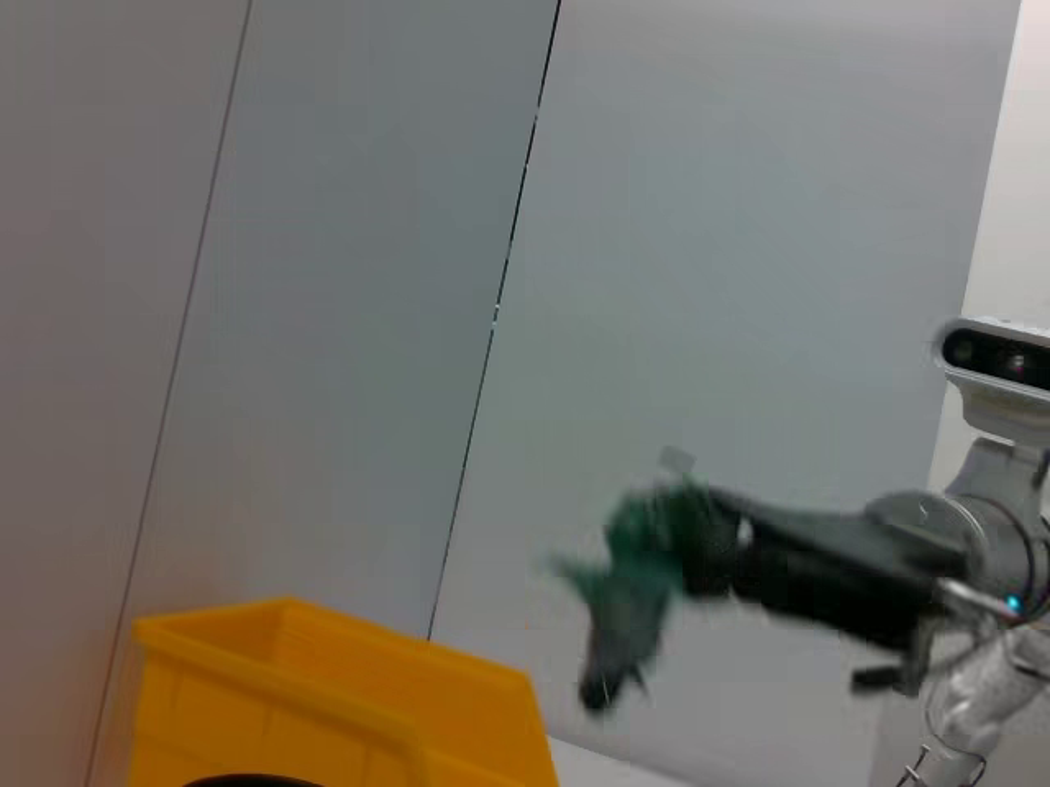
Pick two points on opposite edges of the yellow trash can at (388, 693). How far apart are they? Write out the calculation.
Physical span ~ 21.7 cm
Edge pixels: (141, 693), (532, 693)
Span in pixels = 532 - 141 = 391 px
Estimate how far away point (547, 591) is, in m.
0.898
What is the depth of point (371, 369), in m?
0.757
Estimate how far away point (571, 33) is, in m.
0.935
